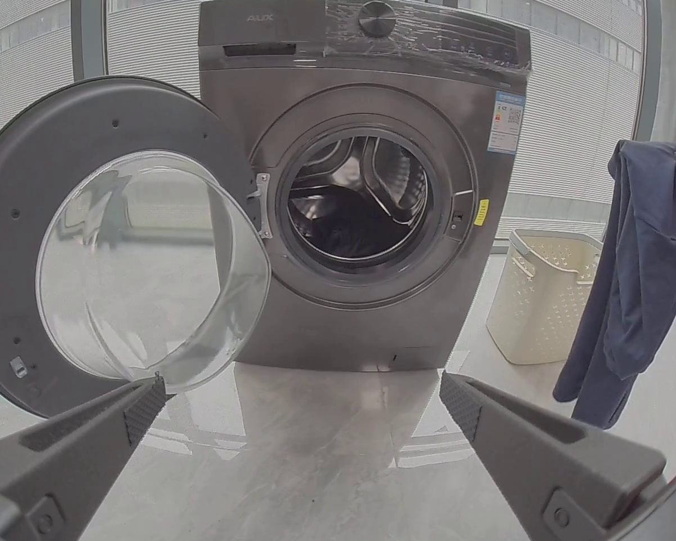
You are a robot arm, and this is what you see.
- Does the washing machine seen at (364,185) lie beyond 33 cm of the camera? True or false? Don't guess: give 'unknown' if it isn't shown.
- true
